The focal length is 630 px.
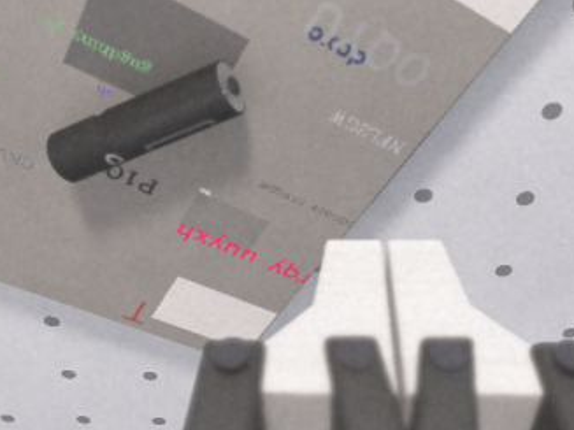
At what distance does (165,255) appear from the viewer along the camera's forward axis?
201 millimetres

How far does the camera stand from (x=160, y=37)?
153mm

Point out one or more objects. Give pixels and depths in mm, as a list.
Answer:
- battery (146,121): 153 mm

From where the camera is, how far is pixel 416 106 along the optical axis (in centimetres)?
16.2

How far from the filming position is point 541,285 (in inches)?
8.91

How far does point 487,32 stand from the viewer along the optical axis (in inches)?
5.83

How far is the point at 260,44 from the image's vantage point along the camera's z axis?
0.153 m

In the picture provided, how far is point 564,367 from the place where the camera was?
75 millimetres

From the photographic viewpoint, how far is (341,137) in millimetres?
170
